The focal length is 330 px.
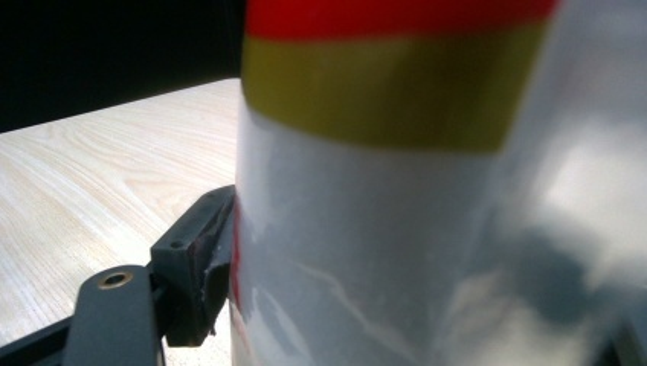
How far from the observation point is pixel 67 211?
0.270m

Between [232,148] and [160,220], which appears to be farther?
[232,148]

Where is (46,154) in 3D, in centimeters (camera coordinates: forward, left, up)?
(37.4, 31.5, 3.2)

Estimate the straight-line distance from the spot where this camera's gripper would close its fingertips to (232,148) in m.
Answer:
0.276

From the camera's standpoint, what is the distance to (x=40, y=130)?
1.464 ft

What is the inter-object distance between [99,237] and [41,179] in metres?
0.150

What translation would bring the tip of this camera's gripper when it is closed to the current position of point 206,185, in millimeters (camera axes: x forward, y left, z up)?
(183, 112, 4)

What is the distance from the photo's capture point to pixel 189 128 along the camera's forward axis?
42.3 cm

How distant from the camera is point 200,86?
61.8cm

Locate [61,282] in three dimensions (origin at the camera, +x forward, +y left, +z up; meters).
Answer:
(0.200, 0.159, -0.061)

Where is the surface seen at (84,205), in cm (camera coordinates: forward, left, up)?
(27.7, 20.0, -1.9)

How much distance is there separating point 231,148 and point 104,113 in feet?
0.909

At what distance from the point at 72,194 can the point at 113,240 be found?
0.326 feet

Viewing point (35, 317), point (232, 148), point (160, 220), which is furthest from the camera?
point (232, 148)

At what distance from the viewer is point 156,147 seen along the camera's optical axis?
376mm

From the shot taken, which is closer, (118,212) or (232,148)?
(118,212)

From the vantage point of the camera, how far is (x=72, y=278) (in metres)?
0.203

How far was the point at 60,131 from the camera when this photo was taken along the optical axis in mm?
439

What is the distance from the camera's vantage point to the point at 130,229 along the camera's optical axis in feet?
0.800

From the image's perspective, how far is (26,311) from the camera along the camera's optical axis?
0.602ft

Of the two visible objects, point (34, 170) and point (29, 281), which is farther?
point (34, 170)

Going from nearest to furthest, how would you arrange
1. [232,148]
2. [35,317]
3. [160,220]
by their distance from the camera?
[35,317]
[160,220]
[232,148]

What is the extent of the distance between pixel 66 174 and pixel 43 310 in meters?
0.194

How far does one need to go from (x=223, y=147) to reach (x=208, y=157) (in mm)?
27

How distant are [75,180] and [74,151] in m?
0.084
